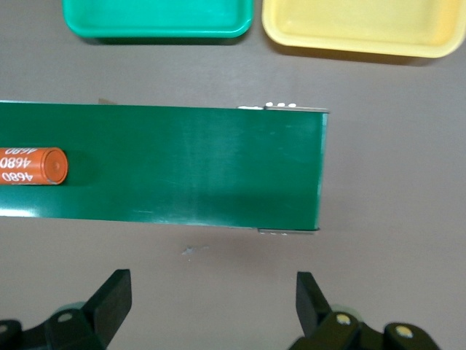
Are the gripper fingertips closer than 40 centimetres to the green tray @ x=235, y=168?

yes

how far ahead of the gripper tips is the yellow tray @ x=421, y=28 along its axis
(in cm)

25.0 centimetres forward.

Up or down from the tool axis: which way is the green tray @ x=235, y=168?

In the tool frame, the vertical direction toward the green tray @ x=235, y=168 is up.

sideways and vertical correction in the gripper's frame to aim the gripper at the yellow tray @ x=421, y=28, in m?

The gripper should go 0.272 metres right and 0.236 metres up.

